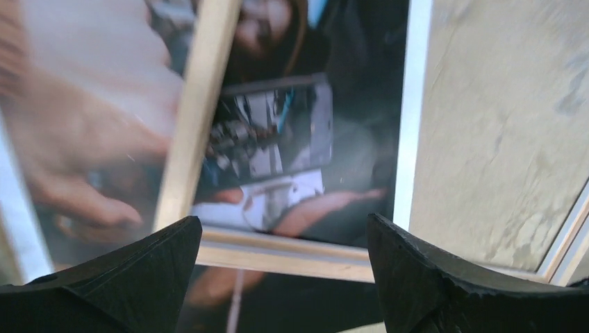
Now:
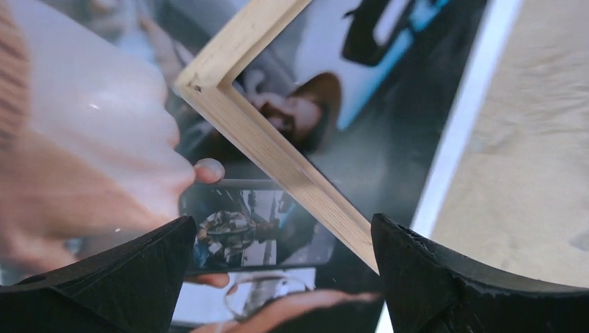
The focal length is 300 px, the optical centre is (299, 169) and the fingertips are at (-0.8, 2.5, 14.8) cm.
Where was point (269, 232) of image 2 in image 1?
[269, 138]
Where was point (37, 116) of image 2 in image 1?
[38, 54]
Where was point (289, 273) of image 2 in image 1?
[297, 179]
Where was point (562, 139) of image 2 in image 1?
[524, 1]
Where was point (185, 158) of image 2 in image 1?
[177, 73]
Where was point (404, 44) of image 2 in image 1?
out of view
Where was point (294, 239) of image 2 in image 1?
[294, 142]
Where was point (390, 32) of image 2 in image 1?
out of view
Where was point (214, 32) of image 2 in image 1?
out of view
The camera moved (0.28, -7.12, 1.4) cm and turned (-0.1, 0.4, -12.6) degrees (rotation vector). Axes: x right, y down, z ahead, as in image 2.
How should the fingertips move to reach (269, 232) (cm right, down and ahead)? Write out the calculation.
Same point in image 1: (269, 138)
Lens distortion: small
With the camera's turn undone = (269, 138) rotated by (0.1, -0.4, 12.6) degrees = (274, 131)
Parallax in y = 131 − 232 = -101 px
Pixels from centre = 131 − 169 = -38 px
Depth = (focal length × move down − pixels from centre × move ahead) ÷ parallax = (300 × (-7.12) − (-38) × 1.4) ÷ (-101) = (-2136 − (-53.2)) ÷ (-101) = -2082.8 ÷ (-101) = 20.6 cm
Right of the camera = (x − centre x) × depth ÷ focal length = (269 − 299) × 20.6 ÷ 300 = -2.1 cm
Down from the camera = (y − centre y) × depth ÷ focal length = (232 − 169) × 20.6 ÷ 300 = 4.3 cm
From the fingertips = (right, down, depth) − fingertips = (-2.1, 4.3, 20.6) − (-0.8, 2.5, 14.8) = (-1.3, 1.8, 5.8) cm
Between the fingers? no
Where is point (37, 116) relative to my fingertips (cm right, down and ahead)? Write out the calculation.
Same point in image 1: (38, 54)
Lens distortion: small
With the camera's turn undone = (38, 54) rotated by (0.1, -0.4, 12.6) degrees = (66, -2)
Parallax in y = -2 − 116 = -118 px
Pixels from centre = -2 − 169 = -171 px
Depth = (focal length × move down − pixels from centre × move ahead) ÷ parallax = (300 × (-7.12) − (-171) × 1.4) ÷ (-118) = (-2136 − (-239.4)) ÷ (-118) = -1896.6 ÷ (-118) = 16.1 cm
Right of the camera ≈ -14.2 cm
Down from the camera ≈ -2.9 cm
From the fingertips = (right, down, depth) − fingertips = (-14.2, -2.9, 16.1) − (-0.8, 2.5, 14.8) = (-13.4, -5.4, 1.3) cm
Between the fingers? no
